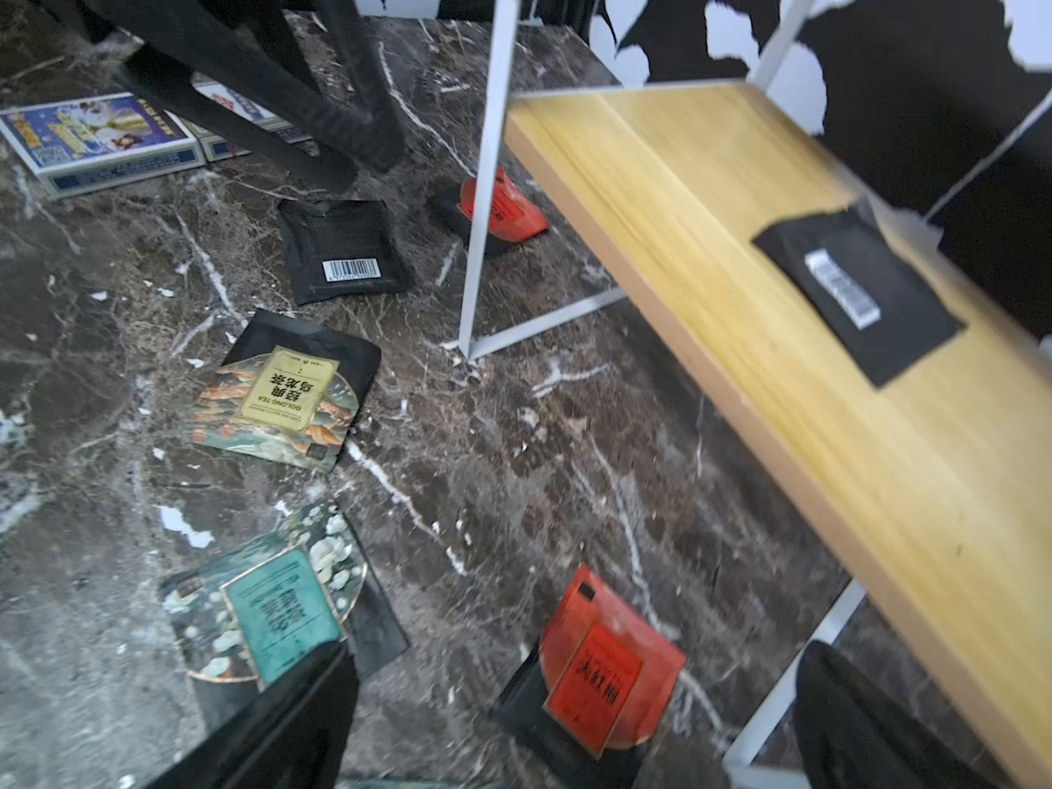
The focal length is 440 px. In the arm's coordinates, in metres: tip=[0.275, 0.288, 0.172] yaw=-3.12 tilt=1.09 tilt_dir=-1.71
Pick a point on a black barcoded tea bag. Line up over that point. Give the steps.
Black barcoded tea bag: pixel (882, 310)
Where the gripper would land: (475, 697)
Gap right in the picture ≈ 0.136 m
Gap up in the picture ≈ 0.126 m
Picture right, in the arm's axes = (cos(yaw), sin(yaw)) = (cos(-3.12), sin(-3.12)) = (-1.000, -0.022)
Picture up, in the arm's axes = (-sin(yaw), cos(yaw)) = (0.022, -1.000)
Move = gap right × picture right + gap up × picture up = 0.136 × (-1.000, -0.022) + 0.126 × (0.022, -1.000) = (-0.133, -0.129) m
New position = tip + move = (0.275, 0.288) + (-0.133, -0.129) = (0.142, 0.159) m
Length of the move = √((-0.133)² + (-0.129)²) = 0.185 m
Lined up to begin with (within 0.02 m)? 0.185 ≥ 0.02, so no
